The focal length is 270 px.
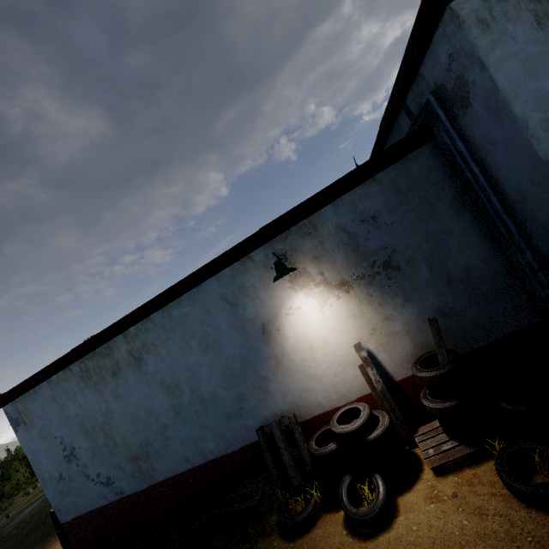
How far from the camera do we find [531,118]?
2.63 meters

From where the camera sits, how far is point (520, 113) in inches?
104

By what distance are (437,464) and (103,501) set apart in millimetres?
7190

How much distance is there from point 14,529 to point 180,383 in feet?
51.4

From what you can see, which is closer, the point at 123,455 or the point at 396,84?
the point at 396,84

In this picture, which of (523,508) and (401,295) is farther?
(401,295)

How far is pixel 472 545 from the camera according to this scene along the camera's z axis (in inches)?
107

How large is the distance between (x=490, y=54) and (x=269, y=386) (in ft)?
17.7

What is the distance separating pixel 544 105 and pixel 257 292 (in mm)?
4249

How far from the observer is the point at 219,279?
522cm

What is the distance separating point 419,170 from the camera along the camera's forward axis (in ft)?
14.1

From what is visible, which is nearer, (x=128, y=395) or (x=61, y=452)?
(x=128, y=395)

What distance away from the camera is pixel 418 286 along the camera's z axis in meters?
4.45

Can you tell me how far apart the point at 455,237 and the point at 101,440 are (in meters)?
8.21

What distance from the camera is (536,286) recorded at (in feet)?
11.9

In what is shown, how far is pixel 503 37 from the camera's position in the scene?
2.63 meters

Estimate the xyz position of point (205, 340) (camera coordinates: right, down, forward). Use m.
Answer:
(-1.36, 1.31, 5.39)

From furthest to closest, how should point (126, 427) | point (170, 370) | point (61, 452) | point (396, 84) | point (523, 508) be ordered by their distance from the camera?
point (61, 452) > point (126, 427) > point (170, 370) > point (396, 84) > point (523, 508)

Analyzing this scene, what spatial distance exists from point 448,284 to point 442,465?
2.56 meters

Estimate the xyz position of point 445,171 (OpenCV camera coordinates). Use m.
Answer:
(2.63, -1.59, 4.23)

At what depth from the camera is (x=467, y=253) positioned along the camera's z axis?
4246mm

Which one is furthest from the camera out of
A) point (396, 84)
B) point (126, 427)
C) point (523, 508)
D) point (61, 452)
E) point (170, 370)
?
point (61, 452)

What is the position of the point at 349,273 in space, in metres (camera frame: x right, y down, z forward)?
(1.28, -0.02, 4.67)
